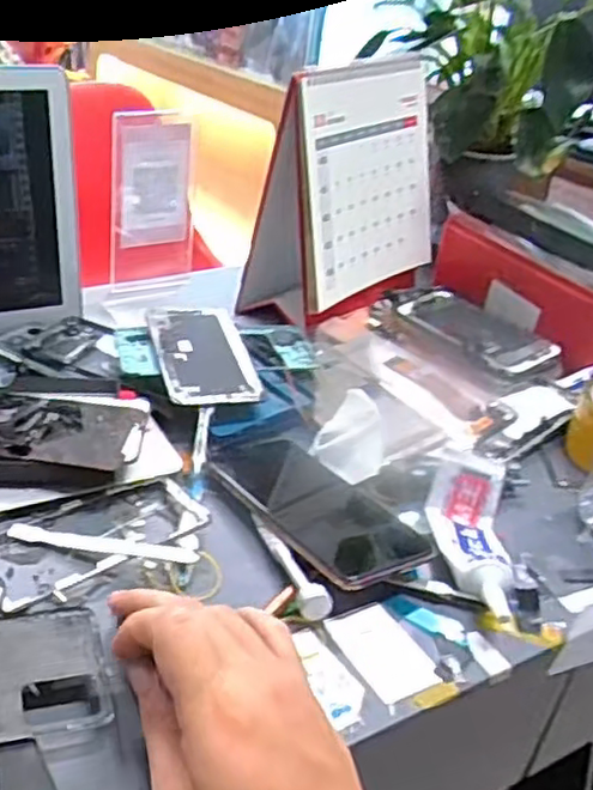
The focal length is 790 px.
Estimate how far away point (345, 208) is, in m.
0.713
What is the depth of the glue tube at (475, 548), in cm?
49.3
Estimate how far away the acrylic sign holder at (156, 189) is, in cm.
75.3
